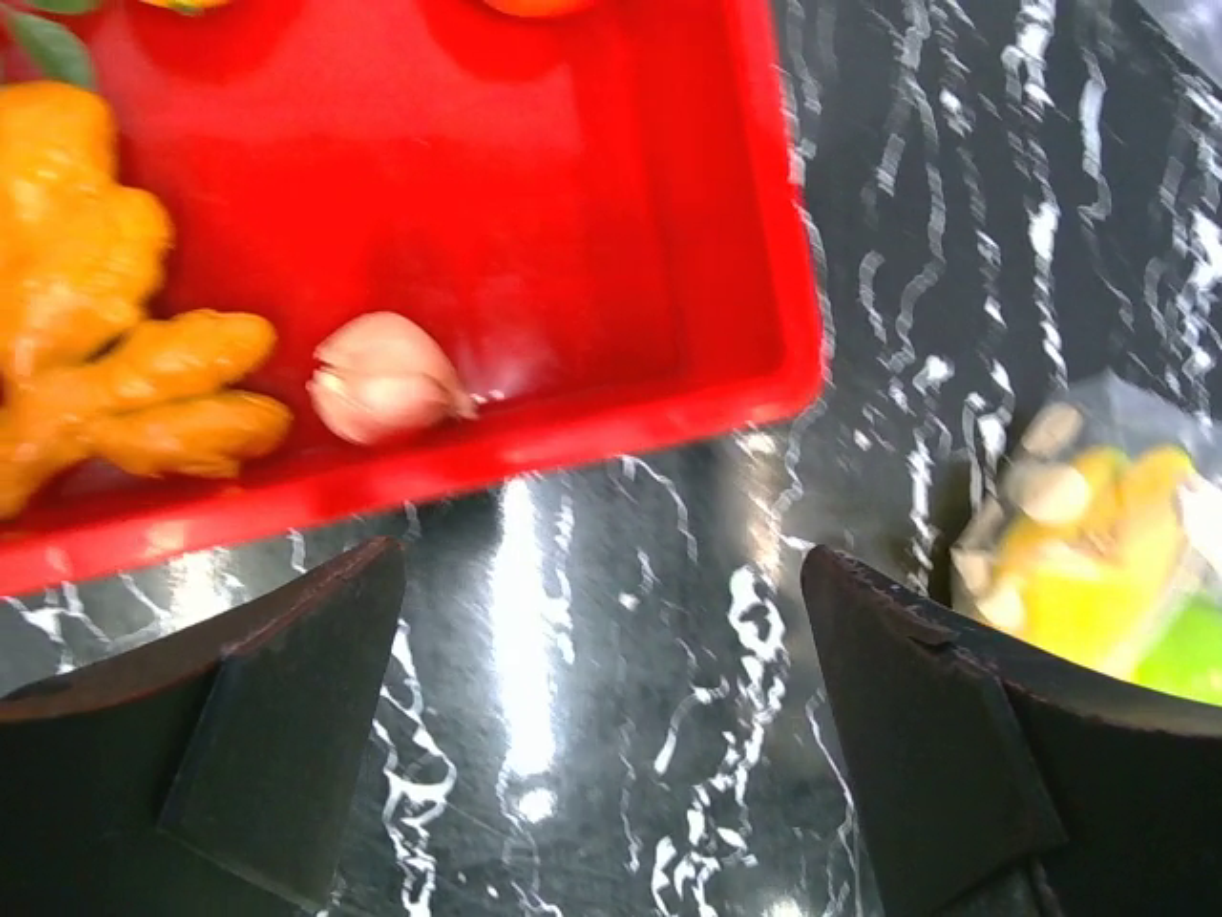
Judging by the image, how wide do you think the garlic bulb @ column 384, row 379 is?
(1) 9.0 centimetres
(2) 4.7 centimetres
2

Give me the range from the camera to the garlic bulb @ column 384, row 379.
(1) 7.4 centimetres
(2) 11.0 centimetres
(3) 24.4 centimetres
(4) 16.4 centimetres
3

